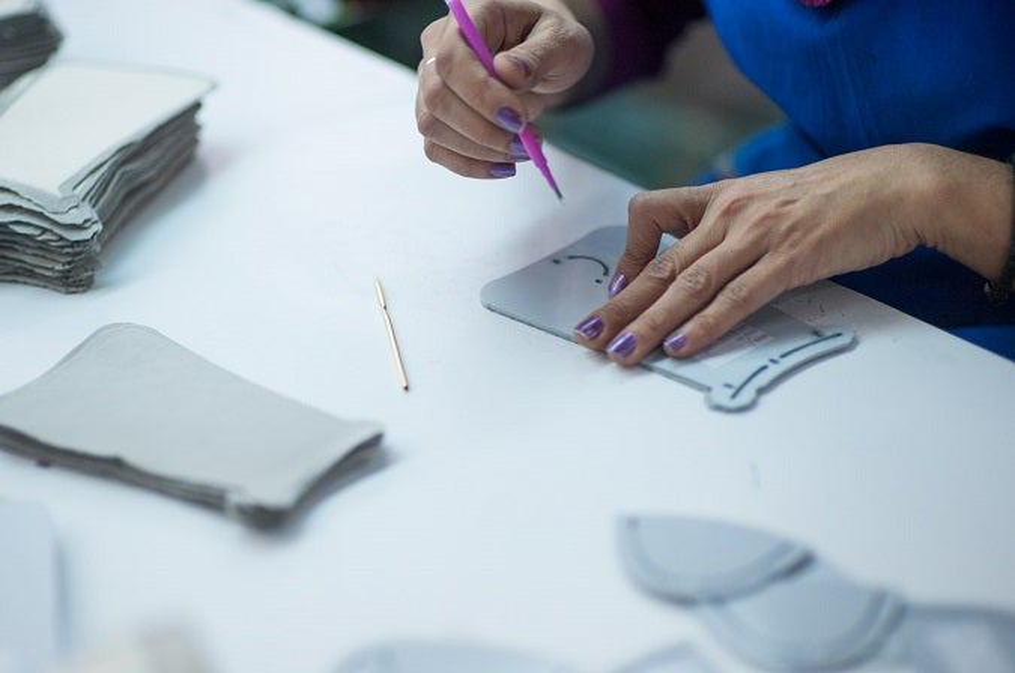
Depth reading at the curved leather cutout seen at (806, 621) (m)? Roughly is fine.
Around 0.71 m
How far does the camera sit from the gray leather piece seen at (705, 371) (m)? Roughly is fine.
Around 0.84 m
